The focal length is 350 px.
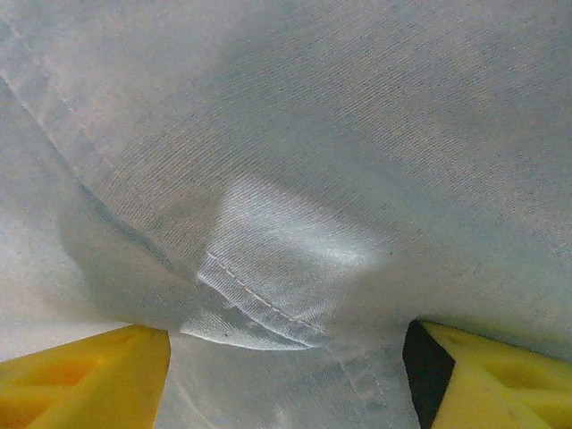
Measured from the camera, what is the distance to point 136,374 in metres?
0.08

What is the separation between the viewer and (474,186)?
80mm

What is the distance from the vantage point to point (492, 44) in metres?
0.07

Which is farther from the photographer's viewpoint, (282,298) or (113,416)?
(282,298)

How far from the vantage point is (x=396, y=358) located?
9.3 centimetres

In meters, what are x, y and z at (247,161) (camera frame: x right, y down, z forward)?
(-0.009, -0.012, 0.083)

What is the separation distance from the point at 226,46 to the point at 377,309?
0.07m

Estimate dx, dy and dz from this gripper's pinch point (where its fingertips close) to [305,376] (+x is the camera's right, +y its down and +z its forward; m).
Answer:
(0.004, 0.011, 0.003)

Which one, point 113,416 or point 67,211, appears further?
point 67,211

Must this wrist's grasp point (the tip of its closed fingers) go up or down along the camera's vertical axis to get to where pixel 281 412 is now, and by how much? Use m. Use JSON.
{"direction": "down", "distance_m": 0.024}

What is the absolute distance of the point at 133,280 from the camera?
3.72 inches

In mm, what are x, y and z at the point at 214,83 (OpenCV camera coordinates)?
(-16, -30, 81)

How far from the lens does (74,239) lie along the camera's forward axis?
0.313 ft

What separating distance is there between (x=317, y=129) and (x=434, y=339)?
2.16 inches

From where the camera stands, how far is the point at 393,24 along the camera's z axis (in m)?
0.07

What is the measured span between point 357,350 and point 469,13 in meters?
0.08

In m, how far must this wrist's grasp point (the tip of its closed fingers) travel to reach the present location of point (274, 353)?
0.007

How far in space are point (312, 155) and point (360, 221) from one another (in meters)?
0.02

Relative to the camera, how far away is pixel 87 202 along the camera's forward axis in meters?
0.09

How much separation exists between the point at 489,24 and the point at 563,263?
2.20 inches

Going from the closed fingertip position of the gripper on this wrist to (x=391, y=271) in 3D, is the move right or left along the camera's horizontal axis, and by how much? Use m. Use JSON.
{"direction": "right", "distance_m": 0.025}

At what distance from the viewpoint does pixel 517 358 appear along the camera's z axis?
0.07 meters

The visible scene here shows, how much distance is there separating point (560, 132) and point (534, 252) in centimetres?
2.7

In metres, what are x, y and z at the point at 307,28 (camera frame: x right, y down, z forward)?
(0.005, -0.041, 0.077)
